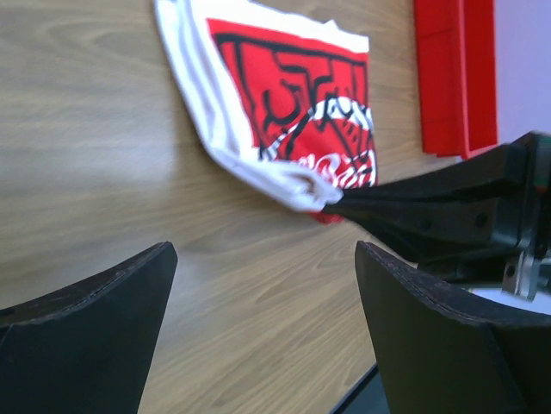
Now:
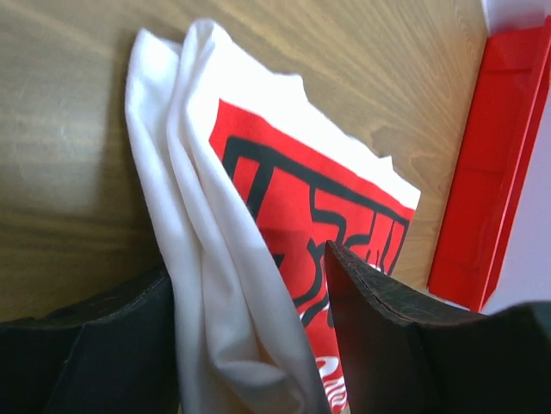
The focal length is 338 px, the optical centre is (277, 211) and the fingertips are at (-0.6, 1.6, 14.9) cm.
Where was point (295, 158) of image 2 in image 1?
[253, 36]
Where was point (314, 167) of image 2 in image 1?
[267, 38]
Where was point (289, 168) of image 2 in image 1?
[252, 42]
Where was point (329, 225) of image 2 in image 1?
[296, 74]
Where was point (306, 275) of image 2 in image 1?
[287, 103]
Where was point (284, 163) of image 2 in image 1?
[247, 40]
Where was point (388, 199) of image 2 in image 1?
[338, 49]
